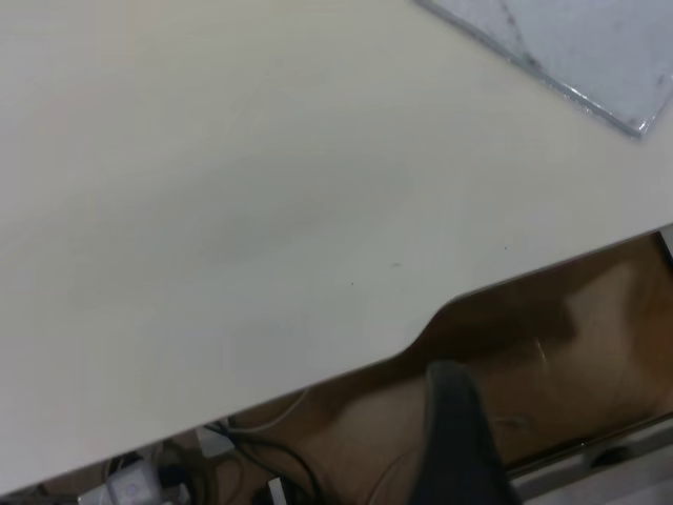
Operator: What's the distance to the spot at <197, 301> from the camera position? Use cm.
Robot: Looks like 44.4 centimeters.
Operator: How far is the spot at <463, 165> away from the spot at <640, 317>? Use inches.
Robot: 33.4 inches
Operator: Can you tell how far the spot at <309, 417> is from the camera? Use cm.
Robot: Roughly 110.1 centimeters.
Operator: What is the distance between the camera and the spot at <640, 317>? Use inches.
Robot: Looks like 46.1 inches.
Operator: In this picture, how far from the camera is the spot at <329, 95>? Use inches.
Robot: The depth is 19.1 inches.
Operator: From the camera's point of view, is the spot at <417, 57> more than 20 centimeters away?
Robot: Yes
